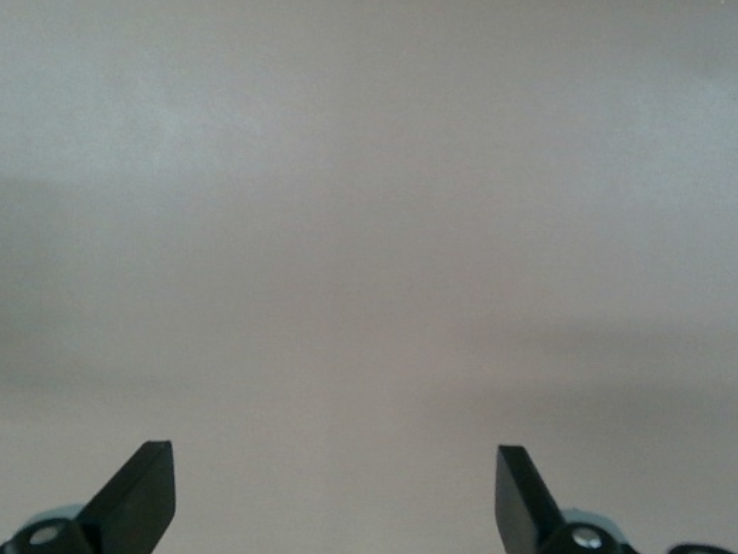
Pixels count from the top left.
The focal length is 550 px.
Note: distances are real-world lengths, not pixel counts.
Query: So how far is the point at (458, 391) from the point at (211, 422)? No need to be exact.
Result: Straight line: 26 cm.
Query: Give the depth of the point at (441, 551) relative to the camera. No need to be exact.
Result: 58 cm, roughly.
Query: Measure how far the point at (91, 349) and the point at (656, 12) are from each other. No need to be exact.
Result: Roughly 65 cm in a straight line.
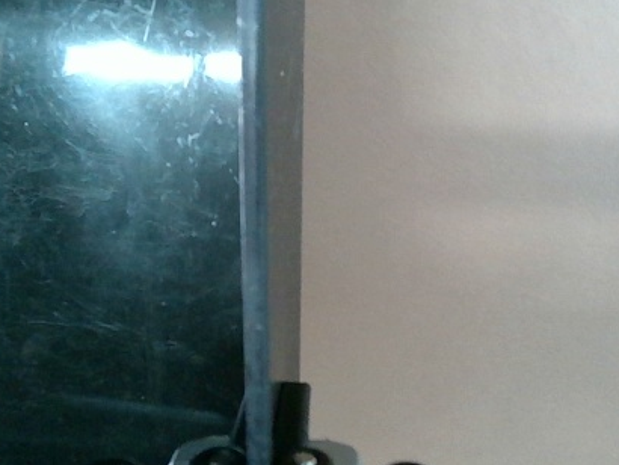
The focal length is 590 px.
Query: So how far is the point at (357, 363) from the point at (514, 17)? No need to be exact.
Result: Straight line: 16 cm.
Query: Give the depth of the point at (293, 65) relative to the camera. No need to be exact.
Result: 15 cm, roughly.
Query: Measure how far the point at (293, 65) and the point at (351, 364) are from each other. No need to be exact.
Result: Roughly 16 cm in a straight line.
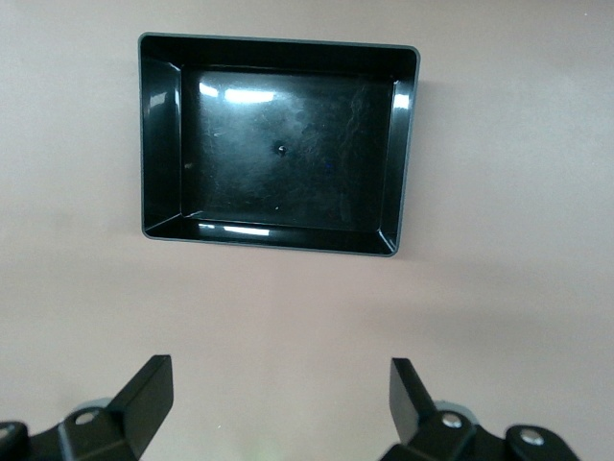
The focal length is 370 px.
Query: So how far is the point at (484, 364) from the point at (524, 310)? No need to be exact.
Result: Straight line: 10 cm.
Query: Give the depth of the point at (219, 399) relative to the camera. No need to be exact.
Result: 62 cm, roughly.
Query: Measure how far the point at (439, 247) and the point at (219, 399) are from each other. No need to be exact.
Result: Roughly 43 cm in a straight line.
